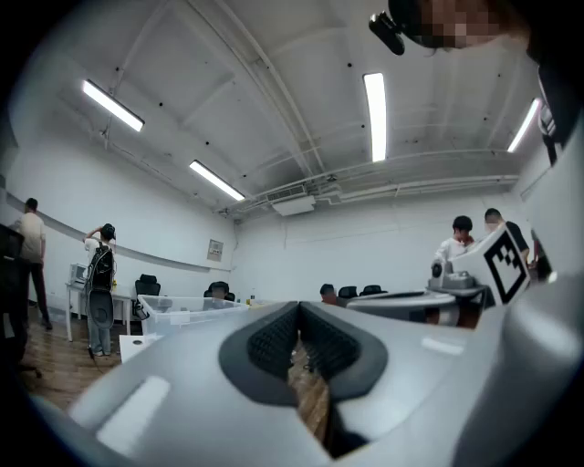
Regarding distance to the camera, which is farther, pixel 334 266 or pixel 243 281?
pixel 243 281

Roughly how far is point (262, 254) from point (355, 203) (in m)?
2.547

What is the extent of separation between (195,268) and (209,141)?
2.767 meters

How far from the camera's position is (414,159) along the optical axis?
2.123 meters

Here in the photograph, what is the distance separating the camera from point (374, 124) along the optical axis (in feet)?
3.792

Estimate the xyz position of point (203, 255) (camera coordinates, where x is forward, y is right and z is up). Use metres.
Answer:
(3.011, -2.270, -0.590)

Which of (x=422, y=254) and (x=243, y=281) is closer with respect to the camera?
(x=422, y=254)

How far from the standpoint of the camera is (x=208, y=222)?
326.6 cm

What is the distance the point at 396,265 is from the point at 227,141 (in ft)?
12.281

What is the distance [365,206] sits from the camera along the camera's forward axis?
2752 mm

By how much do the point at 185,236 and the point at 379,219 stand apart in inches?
167.42

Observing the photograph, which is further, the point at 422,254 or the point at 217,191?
the point at 217,191

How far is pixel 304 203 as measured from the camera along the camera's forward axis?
2813mm

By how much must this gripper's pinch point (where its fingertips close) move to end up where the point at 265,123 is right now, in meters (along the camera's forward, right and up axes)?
(1.665, -0.452, 1.733)

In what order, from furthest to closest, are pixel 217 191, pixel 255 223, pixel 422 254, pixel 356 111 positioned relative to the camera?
pixel 255 223, pixel 217 191, pixel 422 254, pixel 356 111

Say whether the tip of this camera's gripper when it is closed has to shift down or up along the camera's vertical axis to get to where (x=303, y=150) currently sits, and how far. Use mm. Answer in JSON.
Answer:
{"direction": "up", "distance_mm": 1499}

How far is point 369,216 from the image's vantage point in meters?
2.656

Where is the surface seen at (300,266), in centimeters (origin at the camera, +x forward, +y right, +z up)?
(293.1, 12.9, -75.7)

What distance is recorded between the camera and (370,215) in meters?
2.645

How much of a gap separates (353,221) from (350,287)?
1.486m

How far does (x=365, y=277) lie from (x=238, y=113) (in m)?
3.469

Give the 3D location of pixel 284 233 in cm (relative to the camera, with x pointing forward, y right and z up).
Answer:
(337.4, -26.0, -4.6)

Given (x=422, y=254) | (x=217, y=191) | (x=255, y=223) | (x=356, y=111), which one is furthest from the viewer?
(x=255, y=223)

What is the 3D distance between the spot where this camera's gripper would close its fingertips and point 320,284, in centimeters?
277.1

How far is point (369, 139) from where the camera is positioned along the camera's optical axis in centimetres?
202.5

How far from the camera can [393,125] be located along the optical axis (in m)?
1.650

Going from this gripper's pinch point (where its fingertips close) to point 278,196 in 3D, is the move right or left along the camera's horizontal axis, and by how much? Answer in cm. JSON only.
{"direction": "left", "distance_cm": 33.1}
